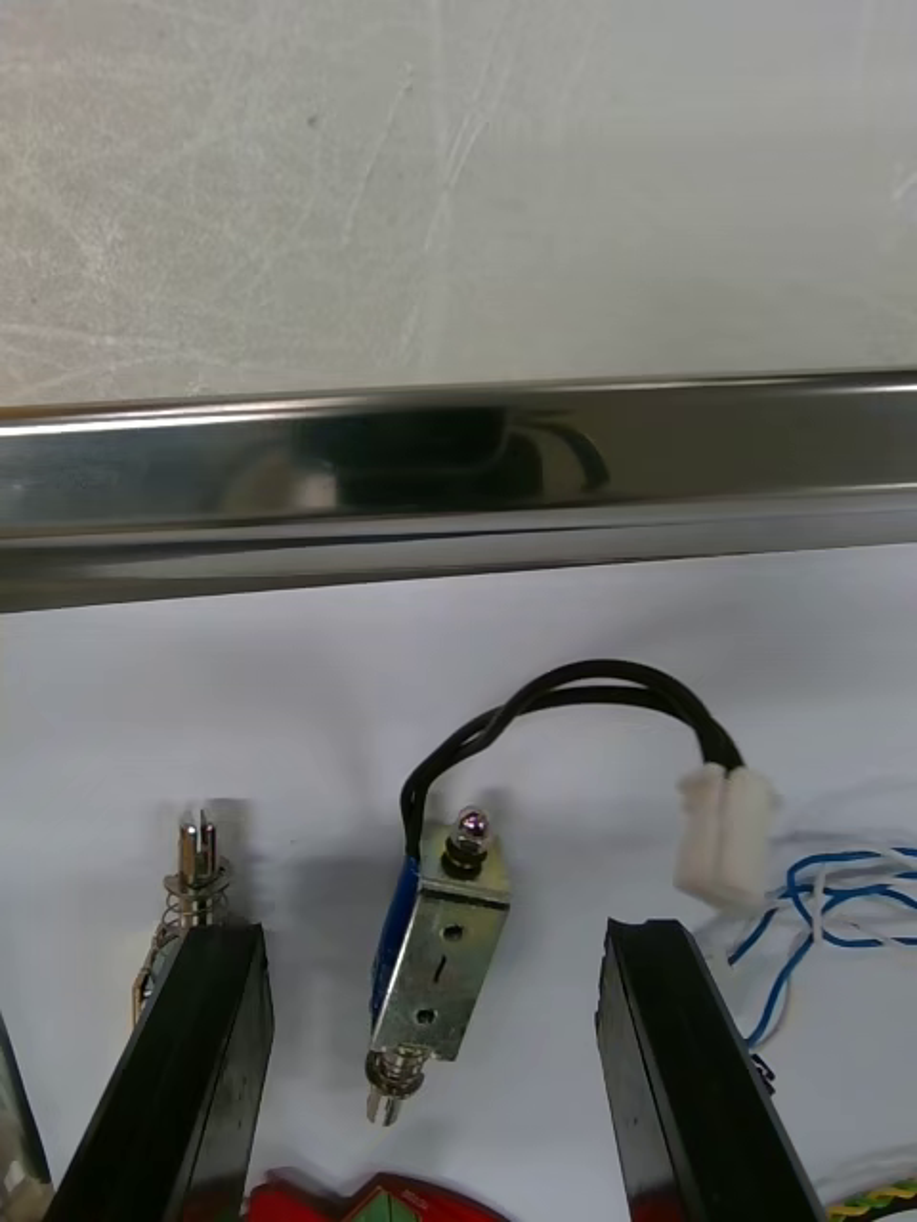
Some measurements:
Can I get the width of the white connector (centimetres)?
~1.4 cm.

